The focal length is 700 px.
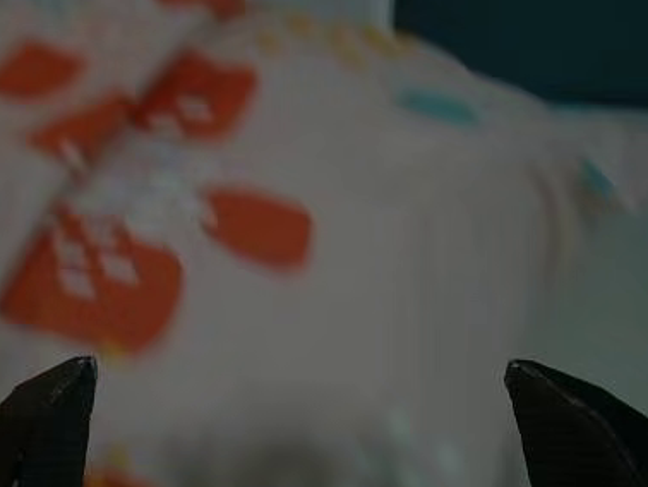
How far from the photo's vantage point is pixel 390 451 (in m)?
0.301

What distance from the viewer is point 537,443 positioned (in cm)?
10.8

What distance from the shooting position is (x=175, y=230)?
323mm

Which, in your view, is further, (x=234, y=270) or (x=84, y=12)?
(x=84, y=12)

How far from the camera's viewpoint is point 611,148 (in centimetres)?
44.8

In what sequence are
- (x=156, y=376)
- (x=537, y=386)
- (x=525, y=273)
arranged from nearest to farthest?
1. (x=537, y=386)
2. (x=156, y=376)
3. (x=525, y=273)

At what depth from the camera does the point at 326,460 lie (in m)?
0.294

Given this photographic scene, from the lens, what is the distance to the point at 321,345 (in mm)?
308

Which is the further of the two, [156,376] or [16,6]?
[16,6]

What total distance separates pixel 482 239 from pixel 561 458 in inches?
10.34

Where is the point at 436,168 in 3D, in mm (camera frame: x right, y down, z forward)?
(56, -37, 362)

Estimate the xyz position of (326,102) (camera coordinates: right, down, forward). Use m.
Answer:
(0.000, -0.074, 0.376)

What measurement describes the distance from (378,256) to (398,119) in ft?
0.286

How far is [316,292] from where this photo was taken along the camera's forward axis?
0.316 metres

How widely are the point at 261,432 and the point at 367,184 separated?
132 millimetres

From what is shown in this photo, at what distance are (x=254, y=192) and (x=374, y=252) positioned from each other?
0.211ft

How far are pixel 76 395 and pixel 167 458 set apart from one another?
207 millimetres

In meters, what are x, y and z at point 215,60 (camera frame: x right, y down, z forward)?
(-0.061, -0.100, 0.384)

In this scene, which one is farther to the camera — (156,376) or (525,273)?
(525,273)

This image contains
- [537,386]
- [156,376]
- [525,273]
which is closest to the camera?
[537,386]

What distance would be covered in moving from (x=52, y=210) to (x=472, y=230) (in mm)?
204

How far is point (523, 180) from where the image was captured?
0.385 meters

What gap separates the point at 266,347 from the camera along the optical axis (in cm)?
30.5
